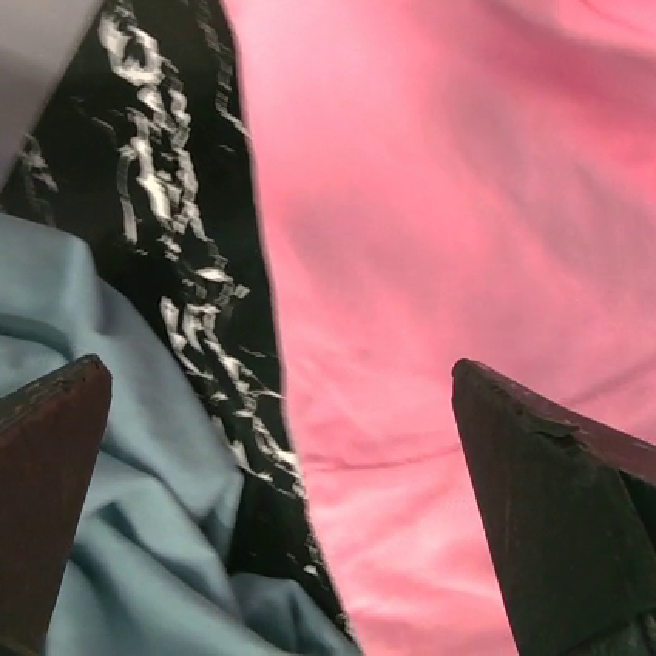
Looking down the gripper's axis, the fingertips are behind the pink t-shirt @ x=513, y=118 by 5.4cm.
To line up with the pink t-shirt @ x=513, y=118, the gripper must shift right.
